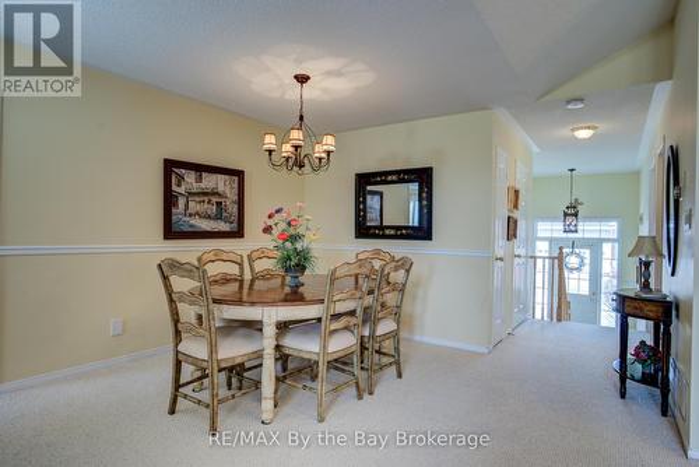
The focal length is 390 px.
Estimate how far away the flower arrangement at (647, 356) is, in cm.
280.3
